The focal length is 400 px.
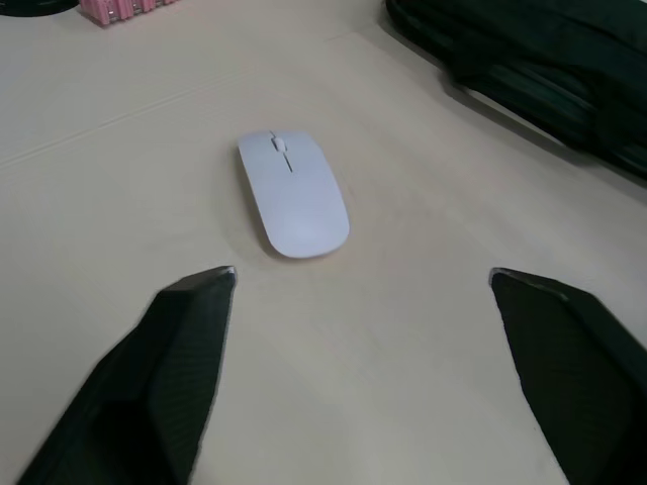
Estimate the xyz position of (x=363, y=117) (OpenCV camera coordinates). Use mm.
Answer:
(34, -105, 338)

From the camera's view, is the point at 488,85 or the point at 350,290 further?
the point at 488,85

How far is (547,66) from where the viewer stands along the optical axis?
34.8cm

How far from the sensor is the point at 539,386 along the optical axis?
0.259 ft

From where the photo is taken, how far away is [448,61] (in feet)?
1.261

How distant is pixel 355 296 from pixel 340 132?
0.149 m

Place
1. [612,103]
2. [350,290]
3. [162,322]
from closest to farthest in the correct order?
1. [162,322]
2. [350,290]
3. [612,103]

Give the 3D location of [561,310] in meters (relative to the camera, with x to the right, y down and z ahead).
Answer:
(0.044, 0.013, 0.073)

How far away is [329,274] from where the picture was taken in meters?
0.241

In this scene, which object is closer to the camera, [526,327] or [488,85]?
[526,327]

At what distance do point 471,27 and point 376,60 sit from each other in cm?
9.2

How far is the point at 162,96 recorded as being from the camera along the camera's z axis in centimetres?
32.1

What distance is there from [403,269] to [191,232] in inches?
5.27

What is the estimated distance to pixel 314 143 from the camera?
0.282 metres

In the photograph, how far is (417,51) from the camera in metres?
0.412

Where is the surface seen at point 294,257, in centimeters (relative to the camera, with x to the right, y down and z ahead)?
(-1.7, 0.9, 24.0)

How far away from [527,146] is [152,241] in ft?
1.025

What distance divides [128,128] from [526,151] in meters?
0.323

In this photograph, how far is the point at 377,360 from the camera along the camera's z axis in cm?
21.0

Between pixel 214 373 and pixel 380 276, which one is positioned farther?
pixel 380 276

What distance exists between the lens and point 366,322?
224mm

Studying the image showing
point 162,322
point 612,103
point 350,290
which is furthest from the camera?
point 612,103

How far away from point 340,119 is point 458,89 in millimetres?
135
